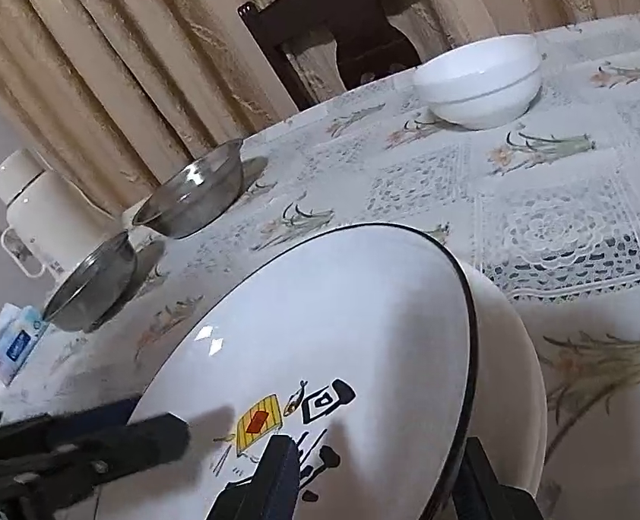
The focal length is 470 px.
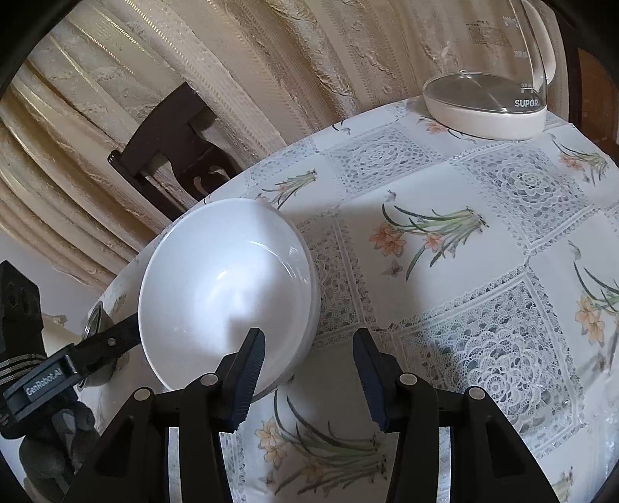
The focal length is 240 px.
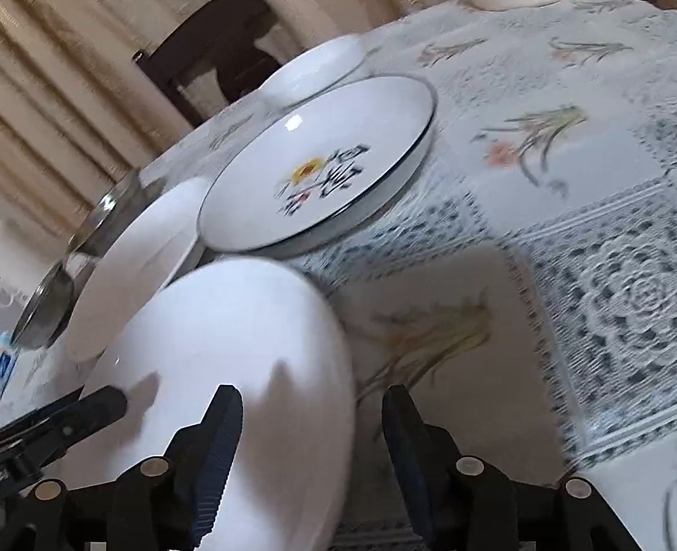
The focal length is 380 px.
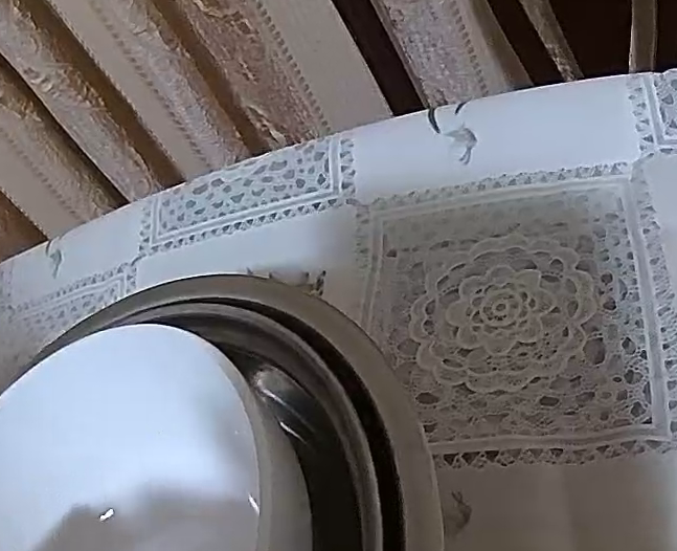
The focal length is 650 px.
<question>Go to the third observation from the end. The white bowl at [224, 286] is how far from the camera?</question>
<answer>169 millimeters</answer>
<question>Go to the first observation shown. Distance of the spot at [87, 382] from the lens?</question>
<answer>388 millimeters</answer>
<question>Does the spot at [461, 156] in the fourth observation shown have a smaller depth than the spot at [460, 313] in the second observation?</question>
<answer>no</answer>
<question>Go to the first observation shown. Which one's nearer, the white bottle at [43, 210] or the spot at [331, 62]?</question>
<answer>the white bottle at [43, 210]</answer>
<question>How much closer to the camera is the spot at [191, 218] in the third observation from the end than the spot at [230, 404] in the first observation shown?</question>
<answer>60 millimeters</answer>
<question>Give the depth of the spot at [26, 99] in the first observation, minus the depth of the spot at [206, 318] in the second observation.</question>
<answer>929 millimeters</answer>
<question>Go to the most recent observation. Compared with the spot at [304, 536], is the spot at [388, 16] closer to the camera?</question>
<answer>no</answer>
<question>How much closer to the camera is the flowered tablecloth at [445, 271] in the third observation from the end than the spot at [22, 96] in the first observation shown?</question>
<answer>962 millimeters</answer>
